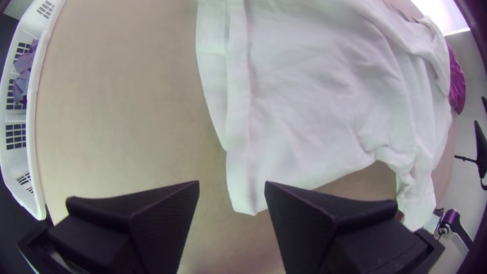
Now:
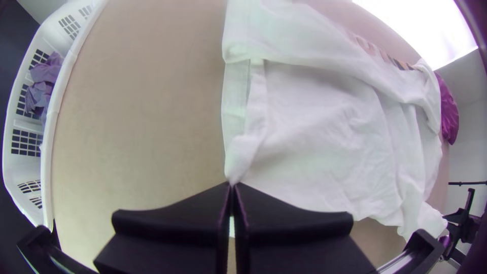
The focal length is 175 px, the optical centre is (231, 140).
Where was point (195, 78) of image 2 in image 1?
[163, 21]
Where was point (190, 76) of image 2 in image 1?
[159, 21]
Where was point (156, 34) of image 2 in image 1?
out of view
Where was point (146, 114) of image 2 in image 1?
[113, 68]
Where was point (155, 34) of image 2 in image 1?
out of view
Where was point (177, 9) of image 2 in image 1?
out of view
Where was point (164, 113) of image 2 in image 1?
[131, 63]
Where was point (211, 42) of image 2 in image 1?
out of view
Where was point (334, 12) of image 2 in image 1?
out of view
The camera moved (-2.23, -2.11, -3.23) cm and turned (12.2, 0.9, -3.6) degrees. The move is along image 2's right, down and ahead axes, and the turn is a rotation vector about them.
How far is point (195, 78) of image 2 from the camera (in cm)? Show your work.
In image 1: (163, 21)
Lens distortion: too large to triangulate
Depth by eye: about 19.6 cm
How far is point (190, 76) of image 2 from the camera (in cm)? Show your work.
In image 1: (159, 21)
Lens distortion: too large to triangulate
Depth by eye: about 19.6 cm
